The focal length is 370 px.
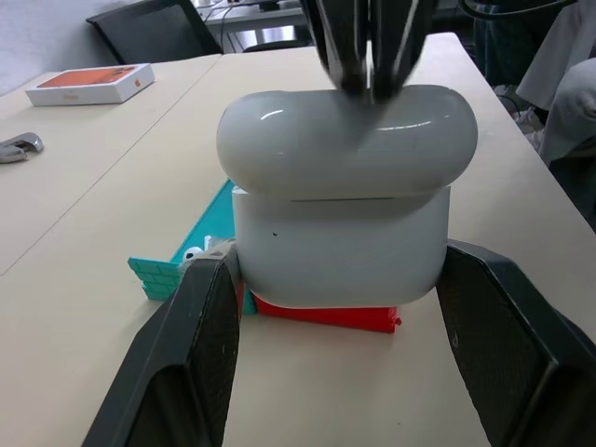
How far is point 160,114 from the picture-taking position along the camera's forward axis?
1.696 feet

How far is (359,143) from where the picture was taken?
0.228 ft

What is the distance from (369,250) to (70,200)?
36.8 cm

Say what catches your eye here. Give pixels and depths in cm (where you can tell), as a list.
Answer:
- blue tray [200,244]
- white case [342,219]: 8.1 cm

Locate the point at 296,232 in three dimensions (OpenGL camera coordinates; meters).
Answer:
(0.000, -0.001, -0.084)

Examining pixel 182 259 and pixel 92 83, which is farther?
pixel 92 83

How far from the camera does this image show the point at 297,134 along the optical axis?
0.230 ft

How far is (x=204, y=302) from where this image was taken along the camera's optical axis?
0.068m

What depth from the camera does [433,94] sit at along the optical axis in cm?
7.1

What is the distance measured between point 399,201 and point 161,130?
0.449 metres

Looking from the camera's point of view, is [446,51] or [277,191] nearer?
[277,191]

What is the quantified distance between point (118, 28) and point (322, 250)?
1151 millimetres

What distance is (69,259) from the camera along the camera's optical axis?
28.7cm

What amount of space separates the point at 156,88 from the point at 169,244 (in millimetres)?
452

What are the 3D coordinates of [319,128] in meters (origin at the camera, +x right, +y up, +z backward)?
(0.005, 0.019, -0.070)

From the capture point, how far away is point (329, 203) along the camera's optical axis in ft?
0.264

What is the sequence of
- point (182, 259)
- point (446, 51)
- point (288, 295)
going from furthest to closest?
point (446, 51)
point (182, 259)
point (288, 295)

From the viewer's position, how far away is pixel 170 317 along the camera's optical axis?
6.6 cm
